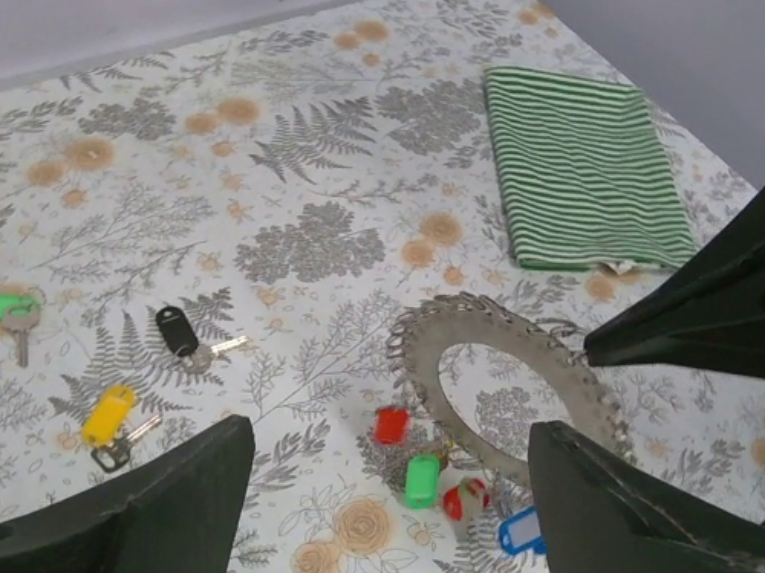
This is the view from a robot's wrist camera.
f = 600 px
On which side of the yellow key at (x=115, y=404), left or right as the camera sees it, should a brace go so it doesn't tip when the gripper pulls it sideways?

right

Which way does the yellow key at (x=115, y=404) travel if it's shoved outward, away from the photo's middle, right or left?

left

